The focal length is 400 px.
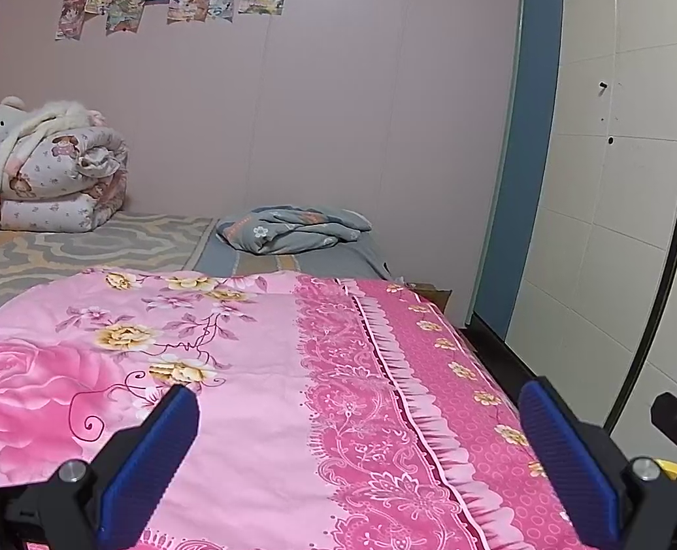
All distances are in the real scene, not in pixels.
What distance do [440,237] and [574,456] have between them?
1938 millimetres

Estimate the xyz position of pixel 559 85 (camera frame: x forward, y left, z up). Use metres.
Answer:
(1.343, -0.902, 0.787)

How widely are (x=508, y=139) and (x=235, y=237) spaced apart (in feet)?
4.53

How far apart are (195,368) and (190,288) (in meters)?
0.36

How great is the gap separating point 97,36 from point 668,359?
2.62 metres

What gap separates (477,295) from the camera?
204.4cm

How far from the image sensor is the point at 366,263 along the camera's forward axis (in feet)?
4.40

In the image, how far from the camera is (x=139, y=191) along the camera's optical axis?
1.76 metres

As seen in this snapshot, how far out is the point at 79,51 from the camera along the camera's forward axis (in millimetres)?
1480

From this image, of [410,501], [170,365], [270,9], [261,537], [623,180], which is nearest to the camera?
[261,537]

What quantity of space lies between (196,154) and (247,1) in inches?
30.37

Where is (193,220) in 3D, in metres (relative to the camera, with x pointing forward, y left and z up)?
(1.702, 0.647, 0.240)

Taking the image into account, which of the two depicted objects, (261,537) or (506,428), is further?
(506,428)

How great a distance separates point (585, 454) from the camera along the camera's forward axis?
0.07 metres

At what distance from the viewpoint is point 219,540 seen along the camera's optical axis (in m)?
0.28

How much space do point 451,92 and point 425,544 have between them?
6.147ft

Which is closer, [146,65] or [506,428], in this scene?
[506,428]

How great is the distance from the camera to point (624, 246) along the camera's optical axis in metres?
1.01

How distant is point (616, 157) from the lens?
3.424 ft

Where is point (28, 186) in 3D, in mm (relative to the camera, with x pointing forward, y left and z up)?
(1136, 1157, 325)

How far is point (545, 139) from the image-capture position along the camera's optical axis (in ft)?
4.78

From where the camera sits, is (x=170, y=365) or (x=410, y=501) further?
(x=170, y=365)

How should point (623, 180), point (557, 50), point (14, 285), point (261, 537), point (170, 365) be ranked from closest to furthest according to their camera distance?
point (261, 537) < point (170, 365) < point (14, 285) < point (623, 180) < point (557, 50)
